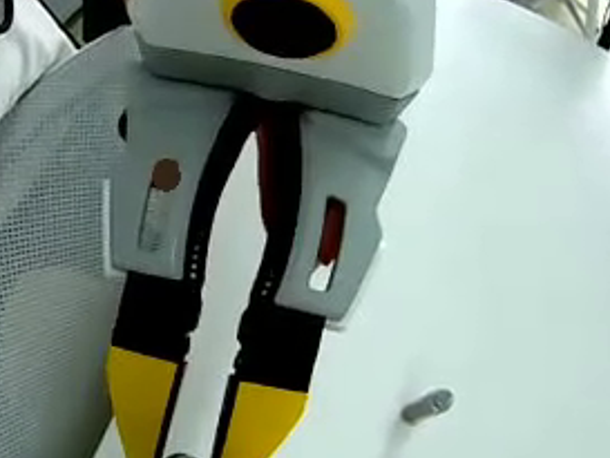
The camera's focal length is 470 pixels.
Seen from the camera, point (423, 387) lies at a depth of 0.333 metres.
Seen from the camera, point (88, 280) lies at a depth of 0.304 metres.
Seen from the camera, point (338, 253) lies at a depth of 0.134 metres.
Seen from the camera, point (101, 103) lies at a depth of 0.298 metres.
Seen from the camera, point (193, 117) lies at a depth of 0.131 metres.
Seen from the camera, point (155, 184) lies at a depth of 0.127 metres.
